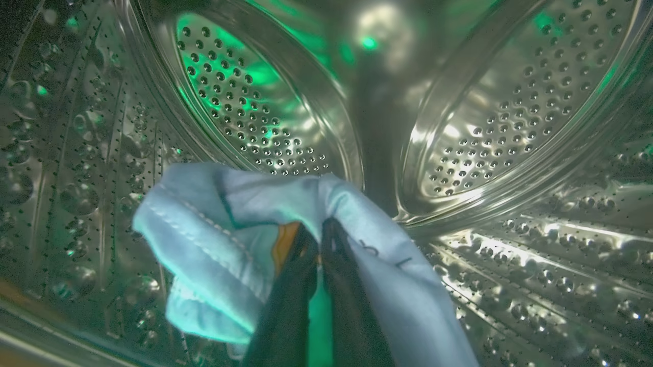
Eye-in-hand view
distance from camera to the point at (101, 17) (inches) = 6.6
